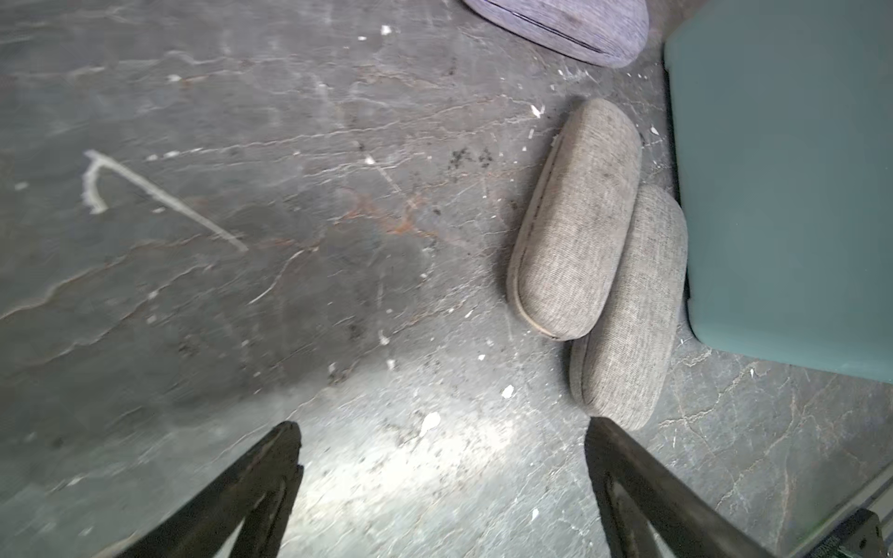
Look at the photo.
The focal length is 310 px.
(1) The grey fabric case at (569, 247) width? I need it in mm. Roughly is fine.
Solution: 63 mm
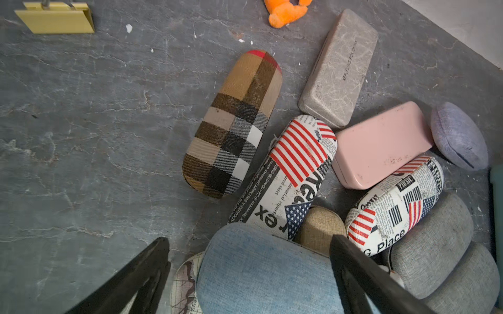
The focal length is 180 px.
(2) The brown plaid case at (220, 152) width? I need it in mm. Roughly is fine.
Solution: 58 mm
